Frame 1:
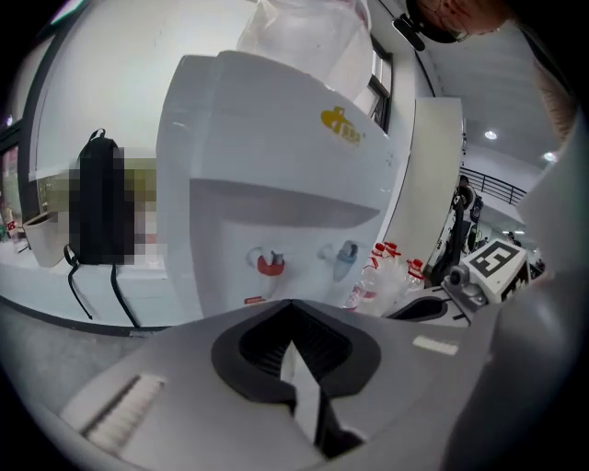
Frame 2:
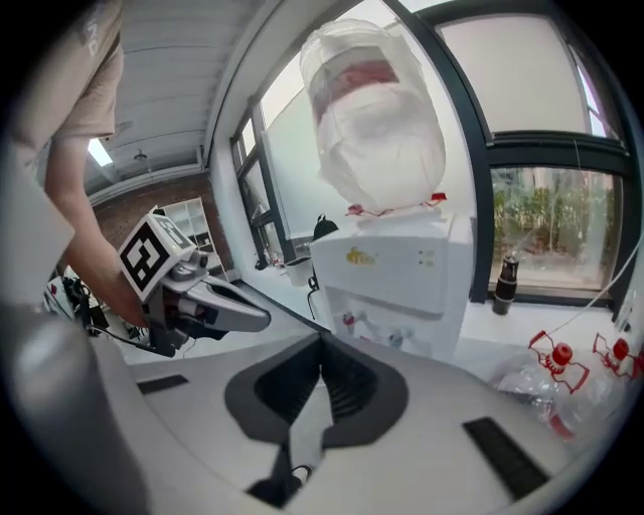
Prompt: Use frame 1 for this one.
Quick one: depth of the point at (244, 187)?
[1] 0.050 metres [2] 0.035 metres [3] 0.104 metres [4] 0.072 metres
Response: [3] 0.104 metres

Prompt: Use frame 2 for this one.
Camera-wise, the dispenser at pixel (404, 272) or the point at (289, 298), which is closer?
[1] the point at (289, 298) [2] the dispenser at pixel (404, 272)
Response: [2] the dispenser at pixel (404, 272)

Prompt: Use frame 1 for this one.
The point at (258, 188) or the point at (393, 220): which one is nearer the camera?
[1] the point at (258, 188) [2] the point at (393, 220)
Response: [1] the point at (258, 188)

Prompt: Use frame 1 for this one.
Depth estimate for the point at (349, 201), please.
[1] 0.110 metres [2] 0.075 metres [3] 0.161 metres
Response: [3] 0.161 metres

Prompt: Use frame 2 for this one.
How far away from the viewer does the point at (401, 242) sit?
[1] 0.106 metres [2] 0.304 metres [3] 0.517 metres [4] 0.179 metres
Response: [4] 0.179 metres

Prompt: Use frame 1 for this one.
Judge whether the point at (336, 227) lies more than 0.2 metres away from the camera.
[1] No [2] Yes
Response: [1] No

